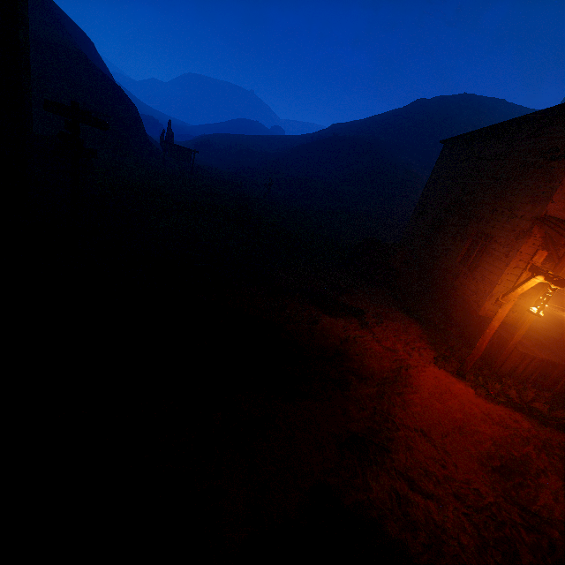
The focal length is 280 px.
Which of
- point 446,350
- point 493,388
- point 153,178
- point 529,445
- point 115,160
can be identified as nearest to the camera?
point 529,445

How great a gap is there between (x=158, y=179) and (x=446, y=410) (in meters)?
20.3

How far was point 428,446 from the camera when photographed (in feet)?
15.4

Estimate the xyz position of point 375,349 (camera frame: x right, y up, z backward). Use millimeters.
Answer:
(2345, -1678, -7113)

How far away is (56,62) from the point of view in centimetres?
2292

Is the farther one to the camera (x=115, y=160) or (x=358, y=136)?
(x=358, y=136)

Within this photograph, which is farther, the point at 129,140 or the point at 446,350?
the point at 129,140

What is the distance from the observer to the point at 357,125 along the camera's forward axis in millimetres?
55000

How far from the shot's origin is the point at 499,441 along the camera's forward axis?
17.4 ft

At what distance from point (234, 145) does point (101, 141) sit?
3787cm

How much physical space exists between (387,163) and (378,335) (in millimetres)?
37258

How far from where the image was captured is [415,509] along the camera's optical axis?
364 centimetres

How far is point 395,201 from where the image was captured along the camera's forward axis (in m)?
30.0

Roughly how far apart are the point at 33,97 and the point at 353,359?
2717 cm

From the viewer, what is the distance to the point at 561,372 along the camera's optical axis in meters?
7.29

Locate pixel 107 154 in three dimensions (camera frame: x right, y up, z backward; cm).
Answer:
(-1333, 970, -2148)

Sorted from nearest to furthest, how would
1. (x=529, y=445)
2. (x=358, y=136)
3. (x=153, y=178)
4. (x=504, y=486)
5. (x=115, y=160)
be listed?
(x=504, y=486) → (x=529, y=445) → (x=153, y=178) → (x=115, y=160) → (x=358, y=136)

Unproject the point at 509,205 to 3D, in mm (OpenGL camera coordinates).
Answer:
(7324, 2489, -9102)

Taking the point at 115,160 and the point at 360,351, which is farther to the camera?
the point at 115,160

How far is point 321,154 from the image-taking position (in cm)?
4403

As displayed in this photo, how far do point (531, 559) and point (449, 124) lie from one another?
2303 inches

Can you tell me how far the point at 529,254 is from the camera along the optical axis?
26.6 feet

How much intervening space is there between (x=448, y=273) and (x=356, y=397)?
27.7 ft
